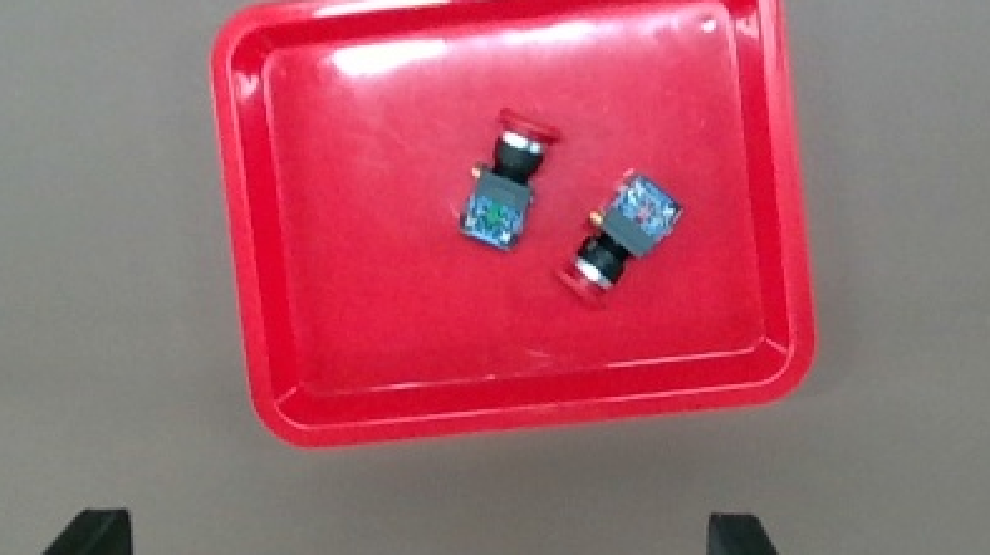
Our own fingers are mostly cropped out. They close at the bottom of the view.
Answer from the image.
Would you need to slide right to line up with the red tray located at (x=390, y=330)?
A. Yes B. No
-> B
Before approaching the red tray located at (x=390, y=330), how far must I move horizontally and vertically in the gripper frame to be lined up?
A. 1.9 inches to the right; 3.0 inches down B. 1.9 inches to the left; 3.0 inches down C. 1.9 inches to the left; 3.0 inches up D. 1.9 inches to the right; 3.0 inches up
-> B
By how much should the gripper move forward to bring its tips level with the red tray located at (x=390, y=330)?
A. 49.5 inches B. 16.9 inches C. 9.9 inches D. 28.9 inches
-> B
